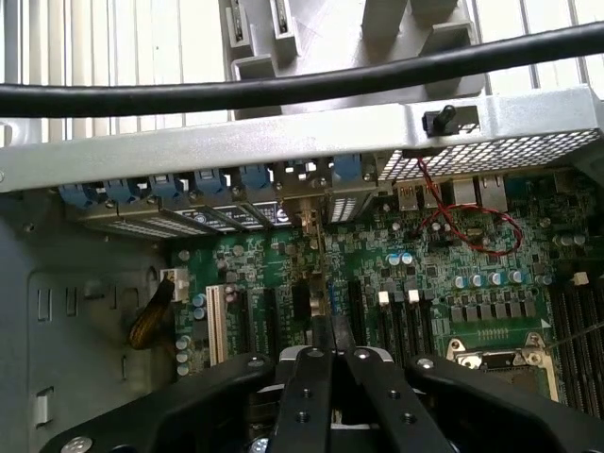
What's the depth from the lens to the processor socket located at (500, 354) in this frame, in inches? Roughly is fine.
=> Close to 10 inches.
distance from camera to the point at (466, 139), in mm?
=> I'd say 131 millimeters.
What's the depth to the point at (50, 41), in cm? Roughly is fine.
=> Somewhere near 33 centimeters.
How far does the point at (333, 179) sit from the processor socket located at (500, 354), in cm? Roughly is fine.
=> Estimated: 19 centimeters.
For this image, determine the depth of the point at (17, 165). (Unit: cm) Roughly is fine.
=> Roughly 13 centimeters.
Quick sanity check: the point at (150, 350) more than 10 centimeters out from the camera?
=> yes
